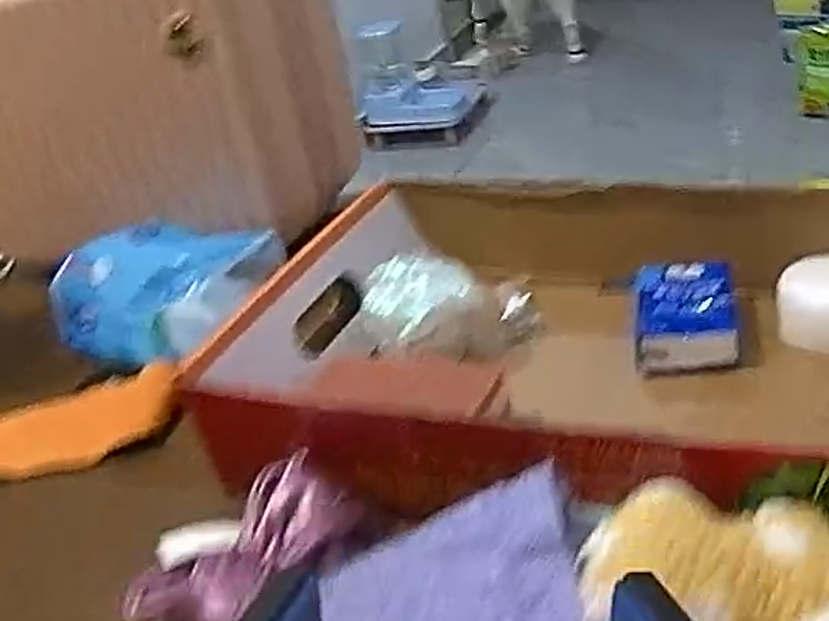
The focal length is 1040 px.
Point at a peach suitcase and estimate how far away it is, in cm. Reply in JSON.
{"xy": [153, 61], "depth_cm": 63.9}
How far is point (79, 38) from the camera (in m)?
0.65
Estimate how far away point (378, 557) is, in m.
0.38
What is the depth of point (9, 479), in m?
0.55
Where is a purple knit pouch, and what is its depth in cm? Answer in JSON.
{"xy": [468, 600], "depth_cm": 34.6}
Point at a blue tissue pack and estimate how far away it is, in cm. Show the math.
Pixel: (685, 306)
Edges: (634, 320), (740, 314)
Size in the image = sqrt((740 - 634)^2 + (320 - 314)^2) = 106 px
True size ≈ 5.5 cm
Depth = focal length * true size / size in the image = 1040 * 5.5 / 106 = 54.0 cm
